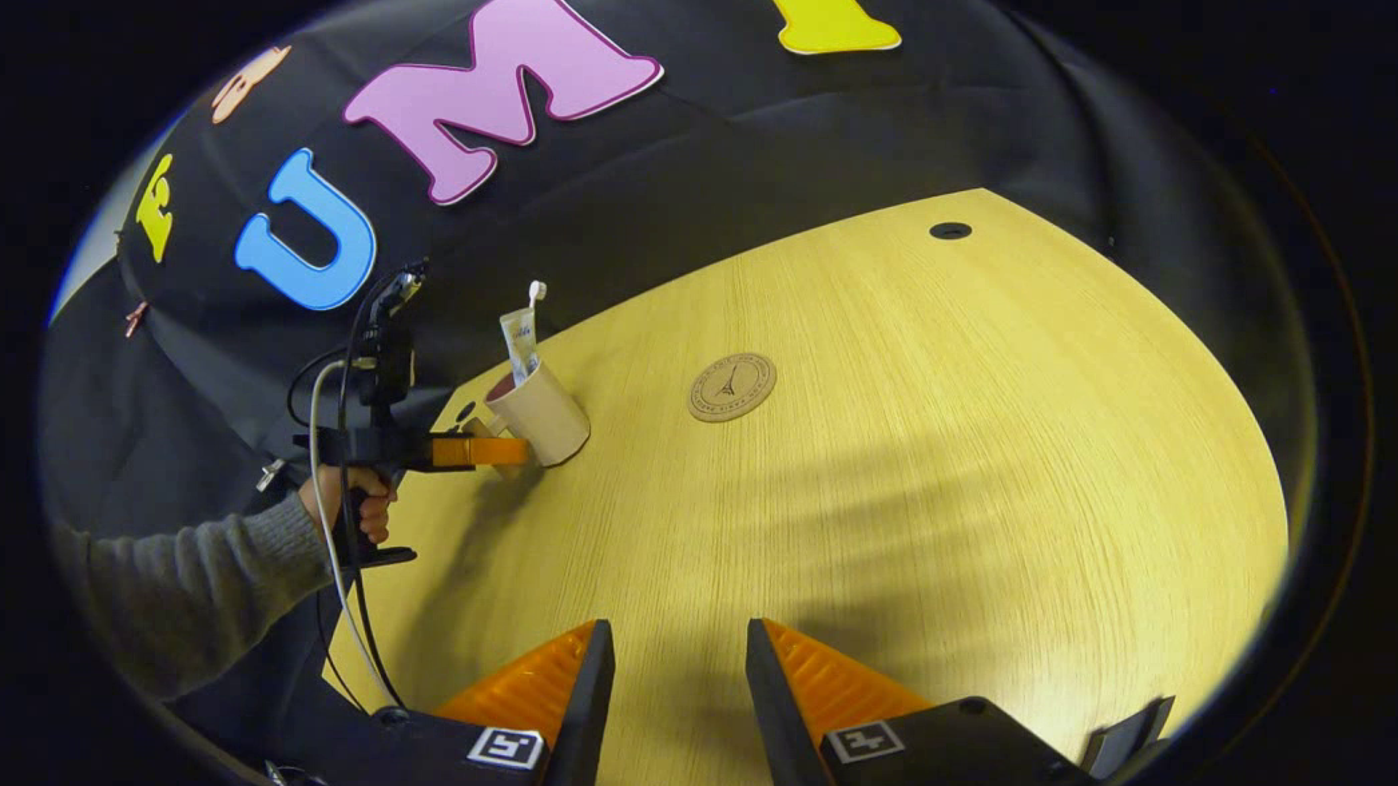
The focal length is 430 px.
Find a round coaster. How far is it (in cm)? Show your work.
Position in the image: (730, 389)
Edge pixels: (689, 408), (773, 366)
Size in the image = √((773 − 689)² + (408 − 366)²) = 94 px
True size ≈ 9.1 cm
Distance = focal length × true size ÷ size in the image = 430 × 9.1 ÷ 94 = 41.6 cm
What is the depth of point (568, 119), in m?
0.38
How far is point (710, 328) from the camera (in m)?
0.49
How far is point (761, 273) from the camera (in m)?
0.52
